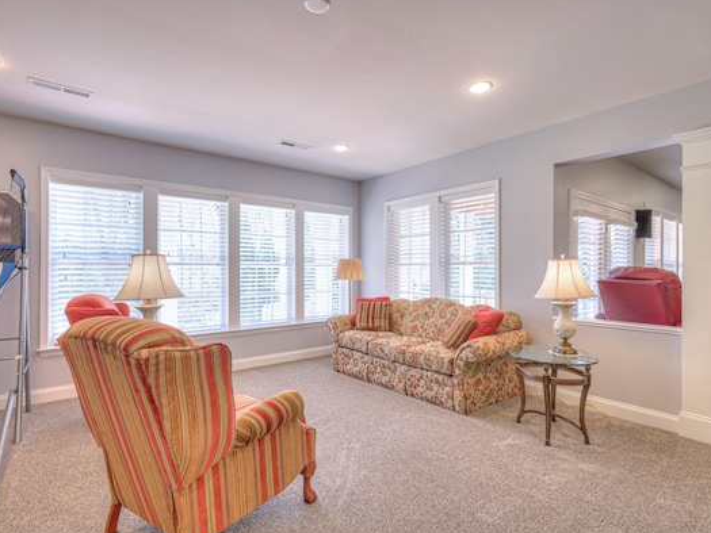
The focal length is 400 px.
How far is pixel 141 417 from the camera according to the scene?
145 centimetres

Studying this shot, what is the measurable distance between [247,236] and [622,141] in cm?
414

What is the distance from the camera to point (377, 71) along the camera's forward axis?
111 inches

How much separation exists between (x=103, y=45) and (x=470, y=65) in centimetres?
236

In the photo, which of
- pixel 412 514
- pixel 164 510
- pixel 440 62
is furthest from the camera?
pixel 440 62

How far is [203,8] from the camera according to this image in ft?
7.10

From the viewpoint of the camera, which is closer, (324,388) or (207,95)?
(207,95)

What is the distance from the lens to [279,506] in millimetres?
2089

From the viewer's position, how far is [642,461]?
8.31ft

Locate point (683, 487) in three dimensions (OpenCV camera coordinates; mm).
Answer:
(1878, 1270, 2221)

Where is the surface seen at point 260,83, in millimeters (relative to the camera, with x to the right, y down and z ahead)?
(-713, -1380, 3033)

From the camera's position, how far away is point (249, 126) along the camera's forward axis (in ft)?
12.9

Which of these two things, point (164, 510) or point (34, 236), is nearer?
point (164, 510)

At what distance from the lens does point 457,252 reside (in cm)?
488

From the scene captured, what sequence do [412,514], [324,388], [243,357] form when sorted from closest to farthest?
[412,514] < [324,388] < [243,357]

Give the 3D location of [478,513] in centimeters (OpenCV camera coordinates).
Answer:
(63, 127, 200)

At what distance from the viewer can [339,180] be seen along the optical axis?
604 centimetres

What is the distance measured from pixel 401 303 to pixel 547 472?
2.80 metres

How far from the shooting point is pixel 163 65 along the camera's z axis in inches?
109

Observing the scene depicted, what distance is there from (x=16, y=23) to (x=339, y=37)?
1829mm

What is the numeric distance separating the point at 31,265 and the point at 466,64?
415 centimetres

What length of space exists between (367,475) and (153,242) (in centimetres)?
344

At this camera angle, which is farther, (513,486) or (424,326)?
(424,326)
